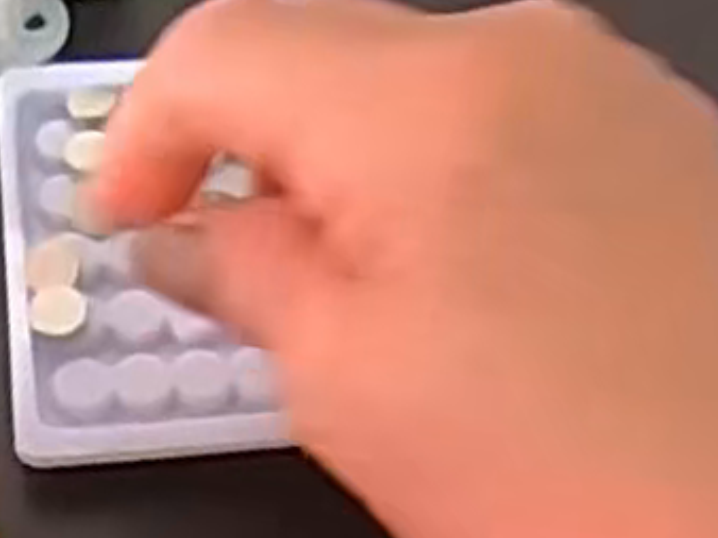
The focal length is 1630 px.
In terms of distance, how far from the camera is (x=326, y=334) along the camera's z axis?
0.720 ft

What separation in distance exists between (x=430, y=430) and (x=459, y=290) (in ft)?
0.07

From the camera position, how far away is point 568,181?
205 millimetres

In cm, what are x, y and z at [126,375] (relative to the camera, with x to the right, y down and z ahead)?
(-4.5, 2.1, 31.4)

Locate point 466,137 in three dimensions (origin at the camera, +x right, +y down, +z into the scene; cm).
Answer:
(1.3, -1.6, 20.4)

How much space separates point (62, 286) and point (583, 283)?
14.5 cm

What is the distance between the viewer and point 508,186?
202 millimetres

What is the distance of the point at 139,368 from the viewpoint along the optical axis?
1.033 feet

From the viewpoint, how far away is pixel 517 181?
202 millimetres

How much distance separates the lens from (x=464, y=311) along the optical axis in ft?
0.67

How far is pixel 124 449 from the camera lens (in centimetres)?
30.7

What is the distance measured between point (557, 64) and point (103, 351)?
5.29 inches

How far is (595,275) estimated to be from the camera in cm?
20.2

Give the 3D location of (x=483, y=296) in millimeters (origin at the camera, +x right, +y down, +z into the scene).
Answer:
(15, 3, 203)

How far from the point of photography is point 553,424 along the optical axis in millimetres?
205

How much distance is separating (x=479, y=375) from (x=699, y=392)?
0.089ft

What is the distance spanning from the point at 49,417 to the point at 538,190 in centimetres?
13.9
